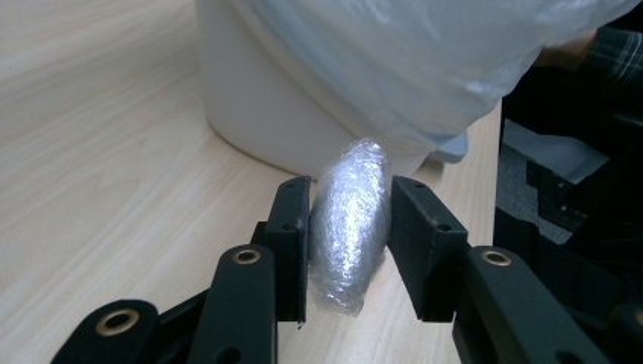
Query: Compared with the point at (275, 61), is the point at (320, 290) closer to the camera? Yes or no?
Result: yes
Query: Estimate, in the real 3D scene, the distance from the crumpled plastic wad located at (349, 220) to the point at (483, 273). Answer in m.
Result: 0.036 m
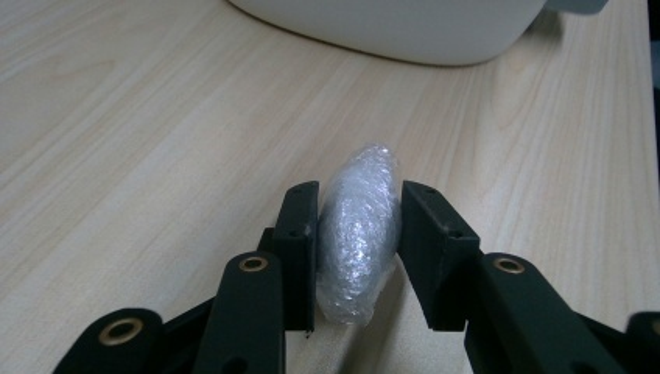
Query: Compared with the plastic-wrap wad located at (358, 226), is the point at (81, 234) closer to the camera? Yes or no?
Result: no
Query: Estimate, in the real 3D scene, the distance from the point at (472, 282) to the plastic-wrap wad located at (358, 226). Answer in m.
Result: 0.028 m
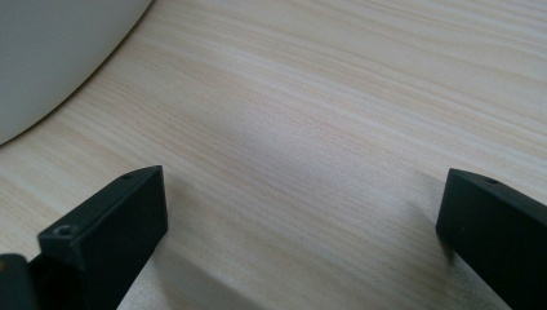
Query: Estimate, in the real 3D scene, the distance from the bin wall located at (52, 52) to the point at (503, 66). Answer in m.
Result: 0.198 m
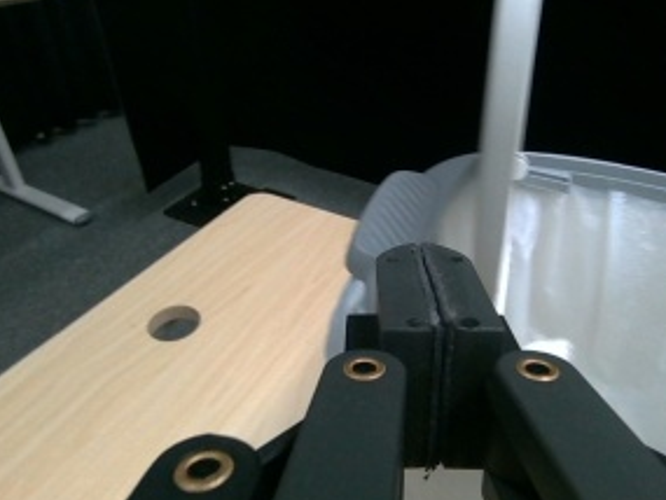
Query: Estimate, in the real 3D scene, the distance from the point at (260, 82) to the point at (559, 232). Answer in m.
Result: 1.629 m
